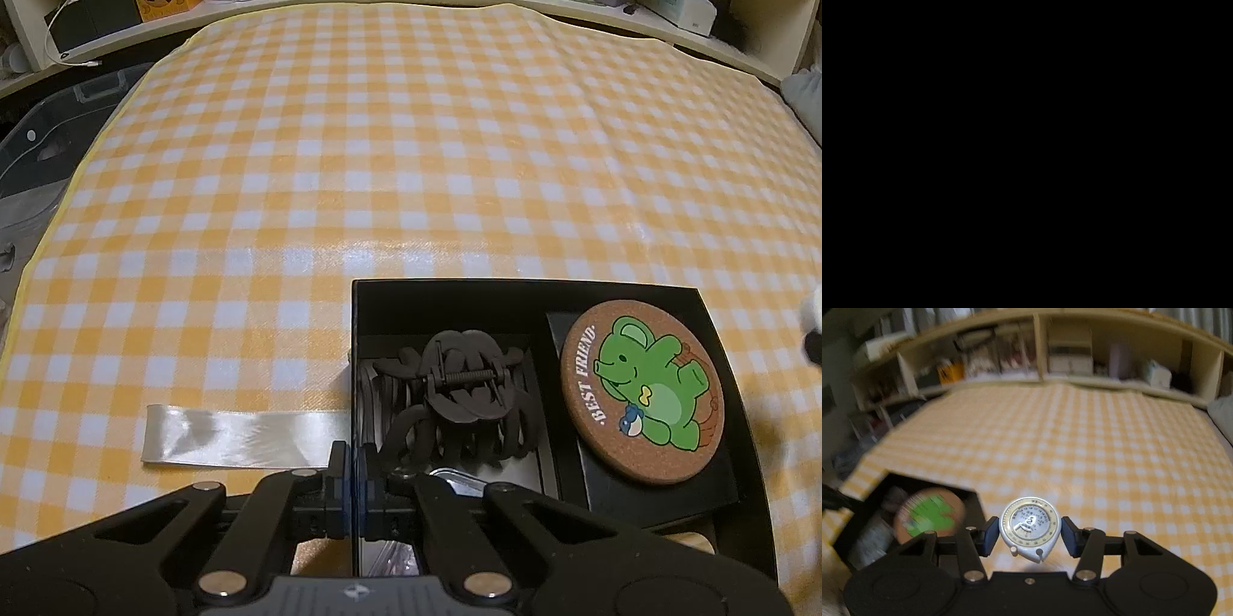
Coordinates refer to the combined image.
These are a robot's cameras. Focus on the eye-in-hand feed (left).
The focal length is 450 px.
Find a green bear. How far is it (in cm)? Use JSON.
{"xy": [641, 389], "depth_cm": 17.8}
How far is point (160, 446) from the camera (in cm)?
22.2
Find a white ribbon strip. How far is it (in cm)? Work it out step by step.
Location: (243, 437)
Endpoints: (244, 469), (246, 411)
Apparent size = √((246 − 244)² + (469 − 411)²) = 58 px
Actual size ≈ 3.1 cm
Depth = focal length × actual size / apparent size = 450 × 3.1 / 58 = 24.1 cm
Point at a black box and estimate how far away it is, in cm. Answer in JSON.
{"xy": [535, 293], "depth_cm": 20.6}
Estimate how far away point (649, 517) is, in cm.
15.5
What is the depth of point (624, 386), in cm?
17.9
